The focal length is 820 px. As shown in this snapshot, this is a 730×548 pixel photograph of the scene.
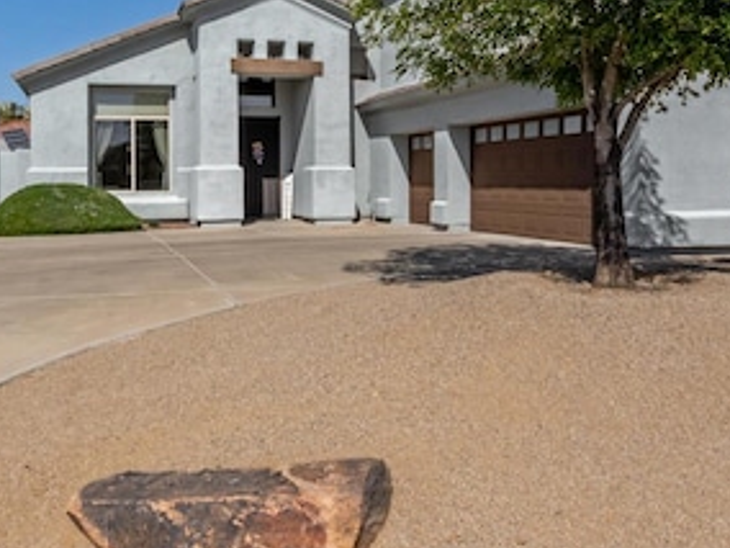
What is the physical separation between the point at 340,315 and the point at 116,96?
15.9 m

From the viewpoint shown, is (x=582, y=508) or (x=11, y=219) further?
(x=11, y=219)

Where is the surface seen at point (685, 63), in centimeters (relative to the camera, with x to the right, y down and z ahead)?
(285, -190, 751)

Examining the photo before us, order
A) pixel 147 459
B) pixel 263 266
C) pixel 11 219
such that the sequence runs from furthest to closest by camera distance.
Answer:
pixel 11 219, pixel 263 266, pixel 147 459

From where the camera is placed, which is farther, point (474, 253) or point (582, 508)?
point (474, 253)

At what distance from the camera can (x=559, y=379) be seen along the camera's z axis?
552 cm

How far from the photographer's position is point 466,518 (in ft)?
13.4

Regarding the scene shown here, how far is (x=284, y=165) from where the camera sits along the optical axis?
23592 mm

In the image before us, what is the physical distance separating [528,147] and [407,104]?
467 cm

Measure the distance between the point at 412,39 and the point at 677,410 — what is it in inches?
198

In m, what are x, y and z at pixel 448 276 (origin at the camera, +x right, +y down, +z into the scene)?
(1.02, 0.01, 10.41)

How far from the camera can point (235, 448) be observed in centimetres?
459

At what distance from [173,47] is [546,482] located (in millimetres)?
18946

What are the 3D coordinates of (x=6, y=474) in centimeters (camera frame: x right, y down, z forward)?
(-199, 110, 448)

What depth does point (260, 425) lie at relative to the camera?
4.89 m

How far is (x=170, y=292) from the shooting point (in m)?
10.2

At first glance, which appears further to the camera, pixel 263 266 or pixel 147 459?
pixel 263 266

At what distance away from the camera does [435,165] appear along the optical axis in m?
19.6

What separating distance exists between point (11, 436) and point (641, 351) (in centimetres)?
424

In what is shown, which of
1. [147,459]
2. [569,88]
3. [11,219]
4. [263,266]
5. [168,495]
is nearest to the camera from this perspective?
[168,495]

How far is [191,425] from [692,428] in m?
2.94

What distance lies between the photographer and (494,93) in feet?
55.6

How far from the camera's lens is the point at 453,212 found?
62.3 feet
